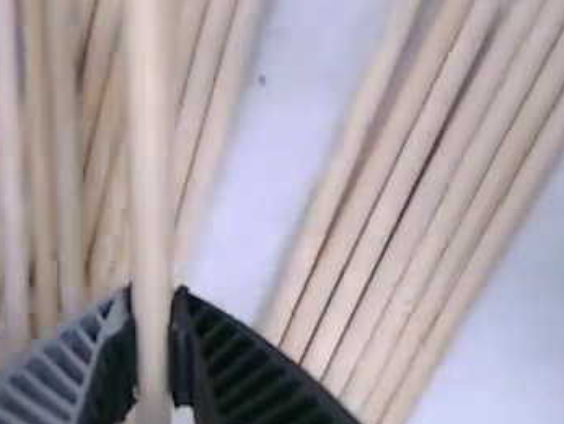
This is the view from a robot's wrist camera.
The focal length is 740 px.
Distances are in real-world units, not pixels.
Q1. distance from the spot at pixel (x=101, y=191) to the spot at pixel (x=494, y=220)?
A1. approx. 0.082 m

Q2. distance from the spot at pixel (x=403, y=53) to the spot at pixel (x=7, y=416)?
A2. approx. 0.100 m

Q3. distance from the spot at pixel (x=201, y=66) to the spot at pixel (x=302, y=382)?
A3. approx. 0.069 m

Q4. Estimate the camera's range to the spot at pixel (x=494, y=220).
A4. approx. 0.163 m

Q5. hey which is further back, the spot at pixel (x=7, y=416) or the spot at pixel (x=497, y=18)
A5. the spot at pixel (x=497, y=18)

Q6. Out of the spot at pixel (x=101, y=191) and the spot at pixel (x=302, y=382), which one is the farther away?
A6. the spot at pixel (x=101, y=191)

